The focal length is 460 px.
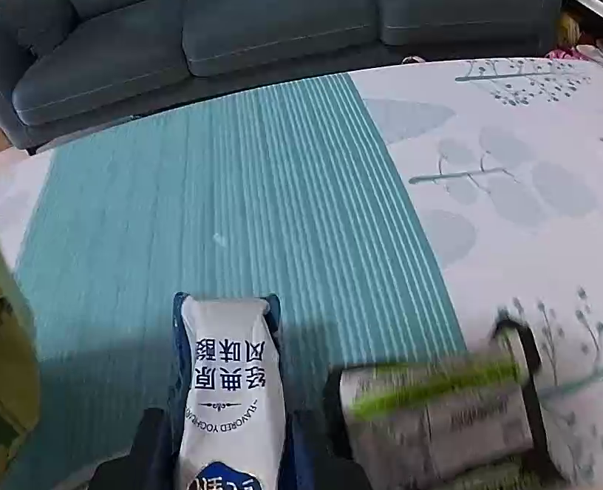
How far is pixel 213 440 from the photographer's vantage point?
98 mm

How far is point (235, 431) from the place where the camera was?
101mm

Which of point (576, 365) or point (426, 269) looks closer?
point (576, 365)

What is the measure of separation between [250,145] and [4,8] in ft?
4.556

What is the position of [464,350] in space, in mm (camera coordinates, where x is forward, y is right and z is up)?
(143, 56, -33)

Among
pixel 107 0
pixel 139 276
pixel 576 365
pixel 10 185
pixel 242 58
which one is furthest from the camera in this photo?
pixel 107 0

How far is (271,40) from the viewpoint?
3.801 feet

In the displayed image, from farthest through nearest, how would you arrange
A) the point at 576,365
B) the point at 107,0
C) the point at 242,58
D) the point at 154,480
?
the point at 107,0, the point at 242,58, the point at 576,365, the point at 154,480

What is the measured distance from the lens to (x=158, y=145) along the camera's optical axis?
0.244 m

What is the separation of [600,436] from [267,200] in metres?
0.163

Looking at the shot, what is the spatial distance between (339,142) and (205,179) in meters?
0.069

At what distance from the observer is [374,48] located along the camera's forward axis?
1.218 m

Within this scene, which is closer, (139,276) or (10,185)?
(139,276)

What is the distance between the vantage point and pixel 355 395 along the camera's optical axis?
12.7 centimetres

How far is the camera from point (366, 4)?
3.770ft

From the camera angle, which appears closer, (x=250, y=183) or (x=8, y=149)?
(x=250, y=183)

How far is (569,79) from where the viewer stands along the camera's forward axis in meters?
0.254

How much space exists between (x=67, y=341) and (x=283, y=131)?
5.89 inches

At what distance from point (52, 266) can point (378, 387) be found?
159mm

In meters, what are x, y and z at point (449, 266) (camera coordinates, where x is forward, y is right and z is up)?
(0.165, 0.056, -0.007)

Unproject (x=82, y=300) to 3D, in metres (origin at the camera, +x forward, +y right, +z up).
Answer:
(0.177, -0.093, -0.022)

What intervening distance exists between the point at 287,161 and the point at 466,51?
1.273 meters

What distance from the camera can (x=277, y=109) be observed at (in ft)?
0.825
